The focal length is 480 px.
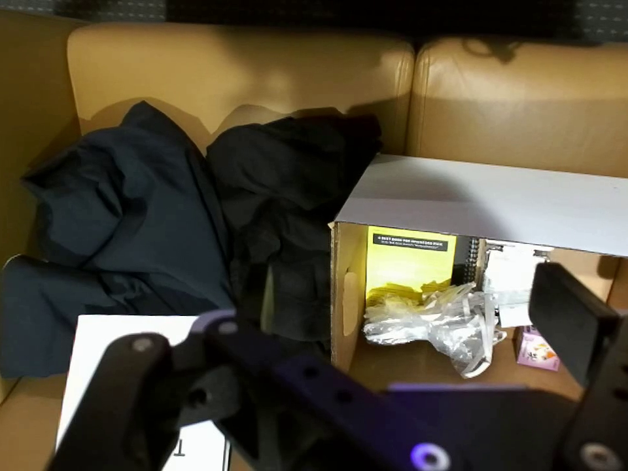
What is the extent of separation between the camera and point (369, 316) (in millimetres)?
818

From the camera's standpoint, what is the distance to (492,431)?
8.6 cm

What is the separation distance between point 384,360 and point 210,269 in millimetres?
334

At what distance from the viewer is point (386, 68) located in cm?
74.4

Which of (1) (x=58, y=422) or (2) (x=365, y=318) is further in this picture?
(2) (x=365, y=318)

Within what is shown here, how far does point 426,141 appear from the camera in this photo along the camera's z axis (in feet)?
2.48

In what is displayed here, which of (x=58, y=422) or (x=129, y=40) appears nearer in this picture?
(x=58, y=422)

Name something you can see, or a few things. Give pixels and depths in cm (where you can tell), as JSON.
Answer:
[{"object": "yellow book", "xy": [410, 258], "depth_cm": 79.3}, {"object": "small pink carton", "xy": [538, 350]}, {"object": "crinkled clear plastic bag", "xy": [443, 327]}, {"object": "box", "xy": [534, 197], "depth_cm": 62.6}]

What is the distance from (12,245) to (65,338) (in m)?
0.16

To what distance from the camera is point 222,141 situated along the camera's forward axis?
74.0 cm

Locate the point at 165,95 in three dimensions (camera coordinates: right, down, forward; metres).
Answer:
(-0.246, -0.234, 0.800)

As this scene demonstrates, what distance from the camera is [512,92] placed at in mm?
707

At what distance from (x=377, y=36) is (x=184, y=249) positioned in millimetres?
449

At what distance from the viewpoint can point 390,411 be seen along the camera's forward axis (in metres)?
0.08

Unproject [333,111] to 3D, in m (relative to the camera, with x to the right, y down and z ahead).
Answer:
(0.031, -0.199, 0.769)

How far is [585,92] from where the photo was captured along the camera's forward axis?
0.69 meters

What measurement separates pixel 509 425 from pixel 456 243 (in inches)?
28.34

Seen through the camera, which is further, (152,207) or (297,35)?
(297,35)
